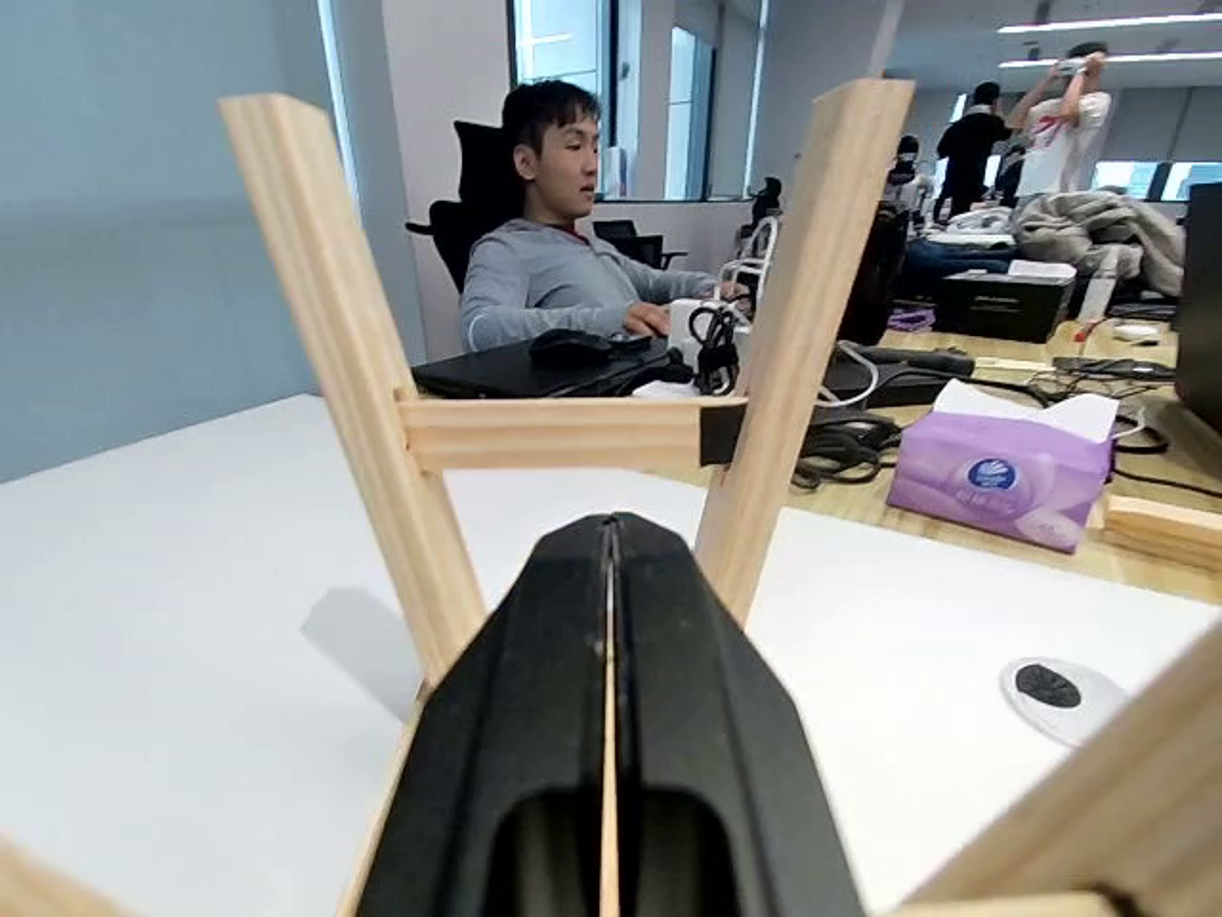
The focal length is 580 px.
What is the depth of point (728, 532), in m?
0.204
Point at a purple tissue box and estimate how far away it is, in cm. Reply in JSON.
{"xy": [1016, 478], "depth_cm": 38.6}
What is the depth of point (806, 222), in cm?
17.3
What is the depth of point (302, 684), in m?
0.276
